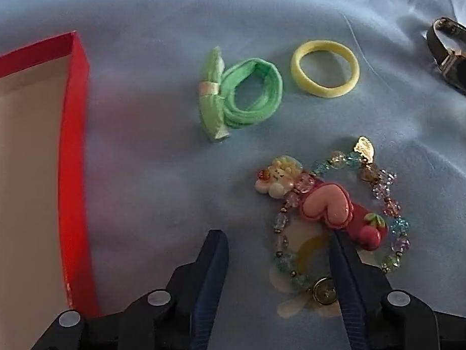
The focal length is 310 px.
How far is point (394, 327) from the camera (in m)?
0.070
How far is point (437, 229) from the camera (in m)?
0.131
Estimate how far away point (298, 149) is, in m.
0.143
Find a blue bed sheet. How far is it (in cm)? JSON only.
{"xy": [140, 7], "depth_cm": 16.3}
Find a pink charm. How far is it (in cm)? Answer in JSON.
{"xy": [328, 201], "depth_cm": 12.8}
